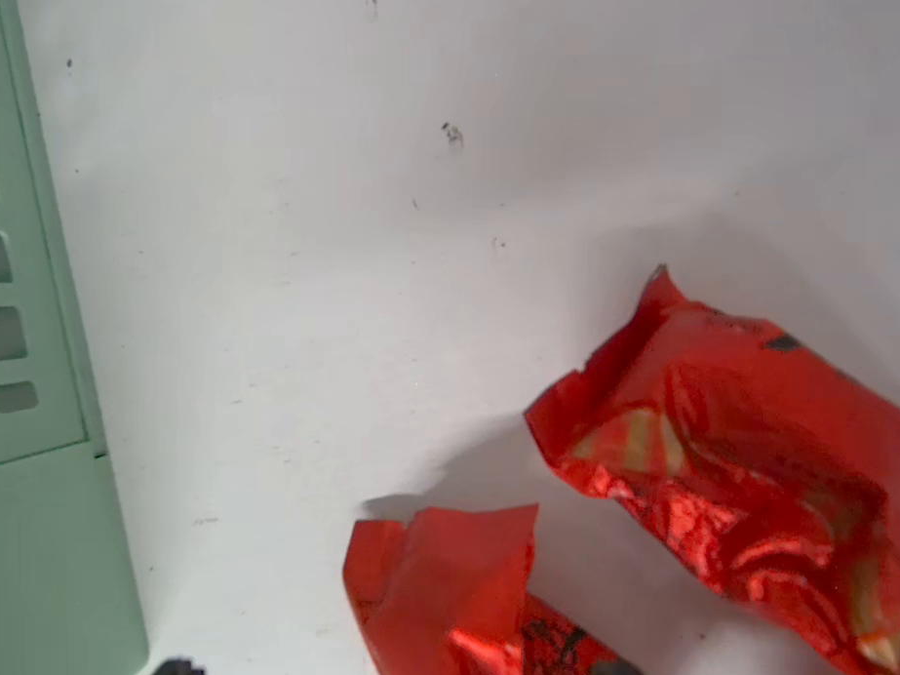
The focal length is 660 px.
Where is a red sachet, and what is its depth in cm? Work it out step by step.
Location: (810, 504)
Edges: (717, 590), (845, 375)
Span in pixels = √((845 - 717)² + (590 - 375)²) = 250 px
Real span ≈ 4.5 cm
Depth = focal length × real span / span in pixels = 660 × 4.5 / 250 = 11.9 cm
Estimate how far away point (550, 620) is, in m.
0.15
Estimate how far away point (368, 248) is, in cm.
17.4
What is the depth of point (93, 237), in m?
0.20
